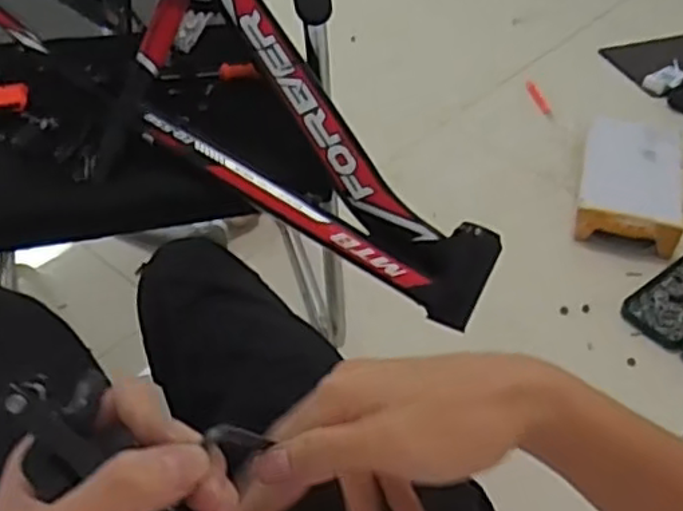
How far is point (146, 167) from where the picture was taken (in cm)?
90.3

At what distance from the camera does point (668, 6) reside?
6.846 ft

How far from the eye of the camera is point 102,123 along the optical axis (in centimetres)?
90.9

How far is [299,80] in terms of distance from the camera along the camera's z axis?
88.0cm

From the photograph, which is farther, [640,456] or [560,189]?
[560,189]

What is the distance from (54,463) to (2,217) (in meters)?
0.68

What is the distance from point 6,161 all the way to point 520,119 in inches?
45.34

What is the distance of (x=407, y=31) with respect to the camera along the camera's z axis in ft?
6.78

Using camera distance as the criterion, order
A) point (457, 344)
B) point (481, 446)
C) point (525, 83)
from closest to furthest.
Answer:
point (481, 446) → point (457, 344) → point (525, 83)

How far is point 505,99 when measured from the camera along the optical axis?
1829 millimetres

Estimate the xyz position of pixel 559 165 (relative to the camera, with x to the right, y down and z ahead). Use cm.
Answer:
(43.9, -18.2, 153.2)

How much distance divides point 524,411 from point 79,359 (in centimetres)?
43.2

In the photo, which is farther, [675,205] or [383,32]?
[383,32]

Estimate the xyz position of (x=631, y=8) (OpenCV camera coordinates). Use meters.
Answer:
(0.806, -0.687, 2.100)

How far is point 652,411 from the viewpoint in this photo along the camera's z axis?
4.195ft

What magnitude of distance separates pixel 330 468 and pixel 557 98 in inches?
66.82

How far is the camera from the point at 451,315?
34.17 inches

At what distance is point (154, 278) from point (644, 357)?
90.2 cm

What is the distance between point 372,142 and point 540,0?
2.792 feet

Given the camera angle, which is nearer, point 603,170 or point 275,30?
point 275,30

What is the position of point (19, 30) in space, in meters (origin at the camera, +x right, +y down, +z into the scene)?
(-0.371, -0.260, 0.887)

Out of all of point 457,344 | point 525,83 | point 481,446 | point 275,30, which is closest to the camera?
point 481,446

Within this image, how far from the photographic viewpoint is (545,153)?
154.7cm
